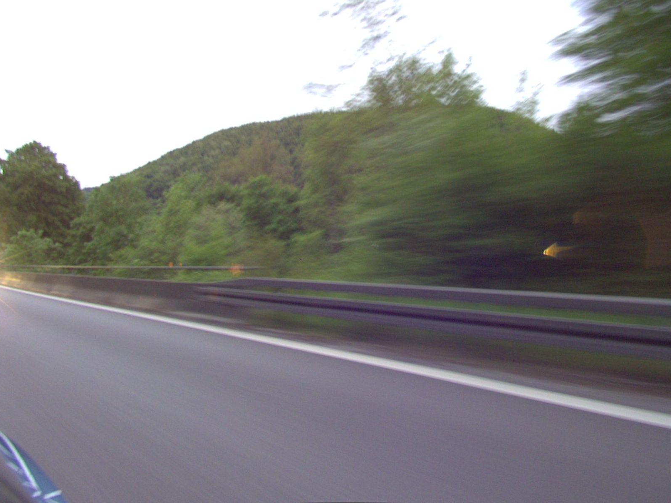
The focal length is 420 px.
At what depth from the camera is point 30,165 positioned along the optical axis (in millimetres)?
55462

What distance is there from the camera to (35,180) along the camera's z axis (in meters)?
57.2

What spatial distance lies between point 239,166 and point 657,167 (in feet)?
194

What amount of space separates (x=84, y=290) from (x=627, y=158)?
17.0m

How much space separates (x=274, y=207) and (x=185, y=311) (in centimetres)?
3593

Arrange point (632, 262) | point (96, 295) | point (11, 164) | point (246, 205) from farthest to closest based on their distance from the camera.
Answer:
1. point (11, 164)
2. point (246, 205)
3. point (96, 295)
4. point (632, 262)

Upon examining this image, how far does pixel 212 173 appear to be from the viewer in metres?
57.1

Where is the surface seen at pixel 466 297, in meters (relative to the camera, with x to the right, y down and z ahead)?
(1.77, 0.60, 5.56)

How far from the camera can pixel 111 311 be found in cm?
1191

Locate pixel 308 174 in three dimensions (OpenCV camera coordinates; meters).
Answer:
(-3.09, -8.82, 49.42)

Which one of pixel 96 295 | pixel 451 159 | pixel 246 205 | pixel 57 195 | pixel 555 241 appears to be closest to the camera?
pixel 555 241

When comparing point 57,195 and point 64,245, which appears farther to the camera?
point 57,195

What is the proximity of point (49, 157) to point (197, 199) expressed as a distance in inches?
956

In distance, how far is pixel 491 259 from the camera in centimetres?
918

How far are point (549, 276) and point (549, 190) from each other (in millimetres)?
1973

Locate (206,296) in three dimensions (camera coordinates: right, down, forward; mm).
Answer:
(-2928, 1008, 9686)

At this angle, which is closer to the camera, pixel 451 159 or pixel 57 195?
pixel 451 159

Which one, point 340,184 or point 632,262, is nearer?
point 632,262

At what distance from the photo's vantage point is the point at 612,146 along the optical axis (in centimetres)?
738

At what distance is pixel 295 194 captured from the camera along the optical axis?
2167 inches

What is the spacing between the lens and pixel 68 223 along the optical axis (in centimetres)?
5975

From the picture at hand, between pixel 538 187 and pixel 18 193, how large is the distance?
2567 inches

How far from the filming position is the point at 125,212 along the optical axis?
48601mm
